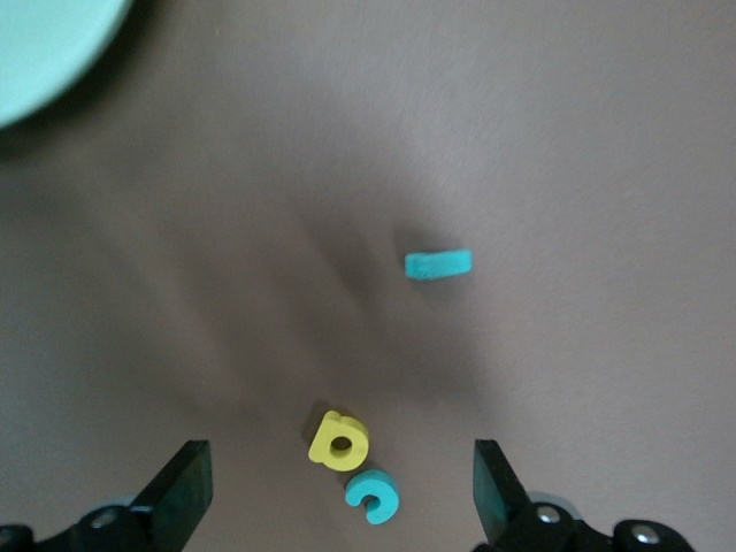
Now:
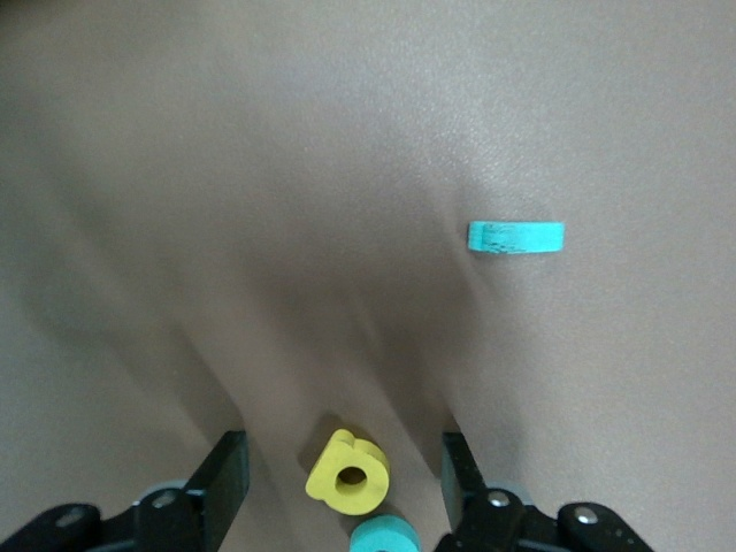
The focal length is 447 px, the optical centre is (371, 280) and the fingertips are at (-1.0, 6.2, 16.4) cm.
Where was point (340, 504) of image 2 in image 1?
[335, 464]
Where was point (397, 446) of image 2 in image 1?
[373, 418]
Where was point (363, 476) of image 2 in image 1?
[349, 442]
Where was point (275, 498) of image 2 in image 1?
[286, 464]
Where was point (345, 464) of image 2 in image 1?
[335, 435]
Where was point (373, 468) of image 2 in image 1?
[356, 436]
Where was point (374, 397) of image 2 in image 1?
[352, 385]
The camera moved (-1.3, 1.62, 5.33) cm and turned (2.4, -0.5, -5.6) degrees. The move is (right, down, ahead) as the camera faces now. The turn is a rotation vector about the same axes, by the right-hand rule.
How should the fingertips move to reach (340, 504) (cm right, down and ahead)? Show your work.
Same point in image 1: (335, 464)
Lens distortion: small, but there's too little parallax to triangulate reliably
Estimated depth ≈ 14.8 cm
Right of the camera = (x - centre x) × depth / focal length = (340 - 371) × 14.8 / 447 = -1.0 cm
Down from the camera = (y - centre y) × depth / focal length = (504 - 280) × 14.8 / 447 = 7.4 cm
From the fingertips = (right, down, depth) - fingertips = (-1.0, 7.4, 14.8) - (-1.0, 6.2, 16.4) = (0.0, 1.2, -1.6) cm
Would the fingertips close on that exact spot? maybe
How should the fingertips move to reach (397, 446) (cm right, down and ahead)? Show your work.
Same point in image 1: (373, 418)
Lens distortion: small
With the camera's turn undone = (373, 418) rotated by (-2.4, 0.5, 5.6) degrees = (362, 438)
Shift in x = 362 - 397 = -35 px
Pixels from centre = 362 - 371 = -9 px
Depth = (focal length × move right - pixels from centre × move ahead) / shift = (447 × (-1.3) - (-9) × 5.33) / (-35) = (-581.1 - (-47.97)) / (-35) = -533.13 / (-35) = 15.2 cm
Right of the camera = (x - centre x) × depth / focal length = (397 - 371) × 15.2 / 447 = 0.9 cm
Down from the camera = (y - centre y) × depth / focal length = (446 - 280) × 15.2 / 447 = 5.6 cm
From the fingertips = (right, down, depth) - fingertips = (0.9, 5.6, 15.2) - (-1.0, 6.2, 16.4) = (1.9, -0.6, -1.2) cm
Would the fingertips close on that exact spot? yes
